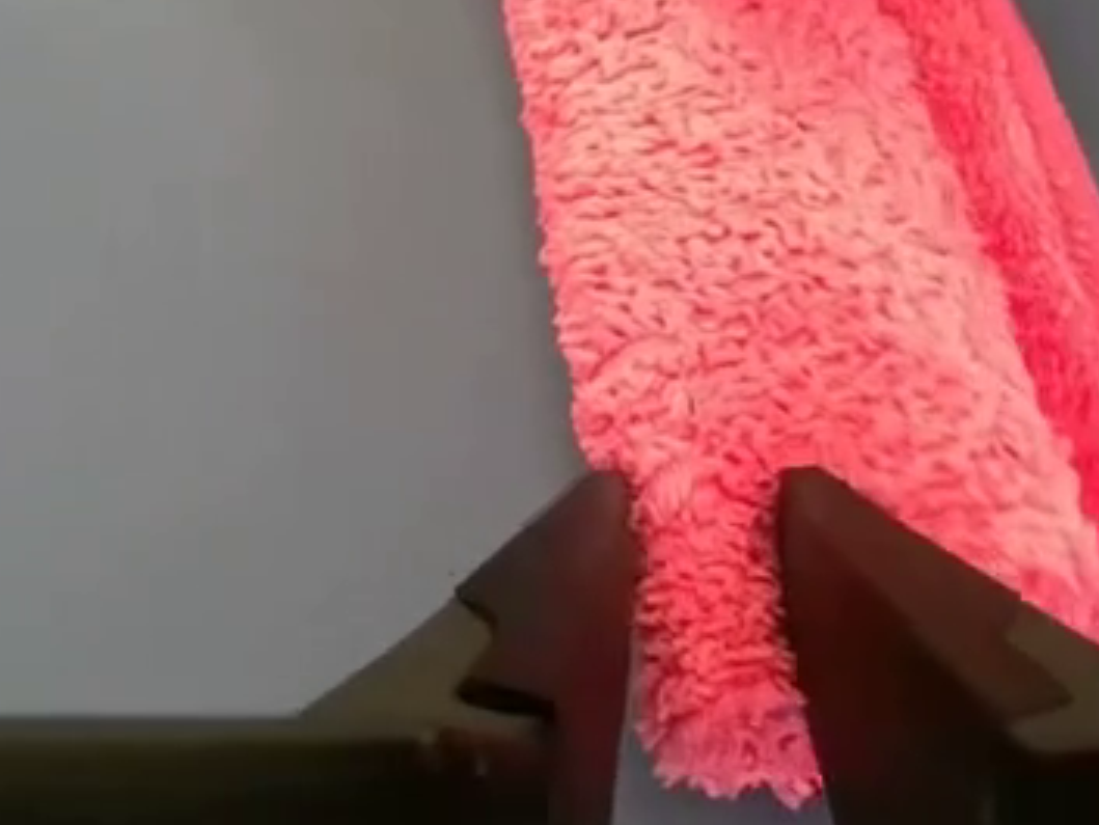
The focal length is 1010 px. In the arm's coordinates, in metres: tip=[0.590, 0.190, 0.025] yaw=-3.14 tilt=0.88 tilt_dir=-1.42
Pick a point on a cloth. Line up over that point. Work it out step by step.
Cloth: at (689, 614)
Where the gripper would land: (701, 514)
Offset right in the picture ≈ -0.002 m
Offset up in the picture ≈ -0.011 m
Picture right, in the arm's axes = (cos(yaw), sin(yaw)) = (cos(-3.14), sin(-3.14)) = (-1.000, -0.002)
Picture up, in the arm's axes = (-sin(yaw), cos(yaw)) = (0.002, -1.000)
Move = offset right * picture right + offset up * picture up = -0.002 * (-1.000, -0.002) + (-0.011) * (0.002, -1.000) = (0.002, 0.011) m
Target = tip + move = (0.590, 0.190) + (0.002, 0.011) = (0.592, 0.201) m
Distance to move = sqrt(0.002^2 + 0.011^2) = 0.011 m
Lined up to begin with (within 0.02 m)? 0.011 < 0.02, so yes
